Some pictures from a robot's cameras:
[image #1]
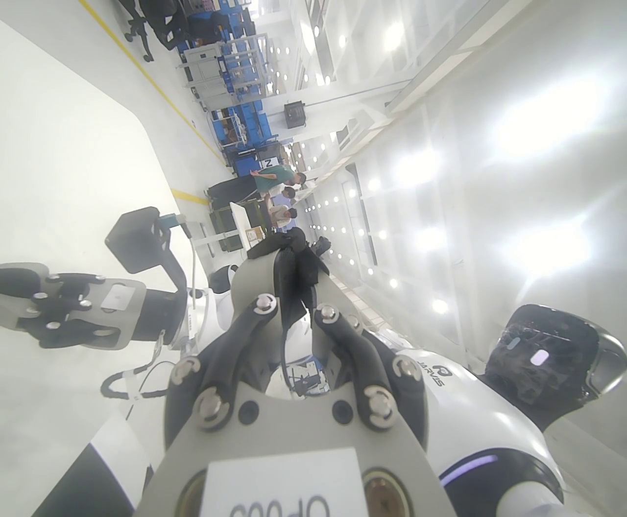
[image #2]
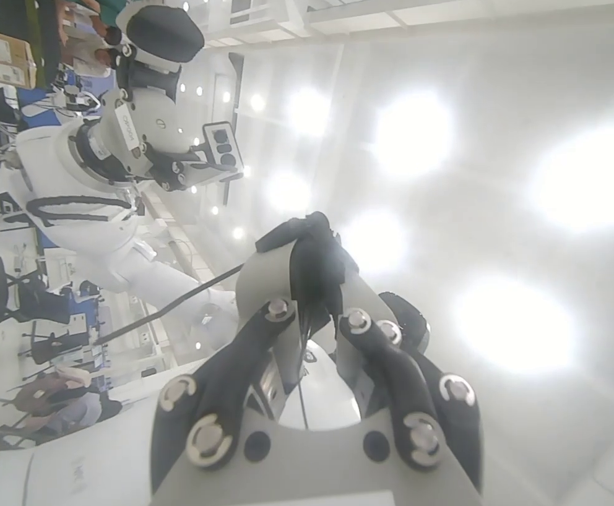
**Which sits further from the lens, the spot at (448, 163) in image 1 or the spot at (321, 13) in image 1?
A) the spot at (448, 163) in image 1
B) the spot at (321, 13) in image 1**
B) the spot at (321, 13) in image 1

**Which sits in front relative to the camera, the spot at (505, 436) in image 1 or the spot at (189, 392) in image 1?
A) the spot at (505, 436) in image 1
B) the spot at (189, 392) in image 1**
B) the spot at (189, 392) in image 1

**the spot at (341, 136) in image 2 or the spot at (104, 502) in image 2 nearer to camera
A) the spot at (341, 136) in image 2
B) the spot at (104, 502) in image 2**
B) the spot at (104, 502) in image 2

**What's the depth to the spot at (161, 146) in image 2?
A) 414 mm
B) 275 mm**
B) 275 mm

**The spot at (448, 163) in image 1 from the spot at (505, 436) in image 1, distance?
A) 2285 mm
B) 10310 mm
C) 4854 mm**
C) 4854 mm

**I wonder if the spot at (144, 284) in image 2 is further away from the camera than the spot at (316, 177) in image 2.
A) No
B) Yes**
A) No

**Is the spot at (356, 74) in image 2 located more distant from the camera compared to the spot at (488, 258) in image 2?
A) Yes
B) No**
A) Yes

